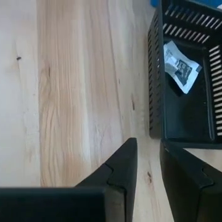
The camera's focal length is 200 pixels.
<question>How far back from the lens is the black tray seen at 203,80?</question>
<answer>0.246 m.</answer>
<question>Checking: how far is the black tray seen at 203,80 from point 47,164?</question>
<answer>0.205 m.</answer>
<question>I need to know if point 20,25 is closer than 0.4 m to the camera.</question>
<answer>Yes.</answer>
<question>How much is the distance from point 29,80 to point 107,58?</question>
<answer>0.082 m.</answer>
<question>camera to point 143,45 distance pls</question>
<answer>0.237 m.</answer>
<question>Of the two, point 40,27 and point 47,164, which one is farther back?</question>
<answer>Point 40,27.</answer>
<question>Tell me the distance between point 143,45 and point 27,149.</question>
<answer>0.168 m.</answer>
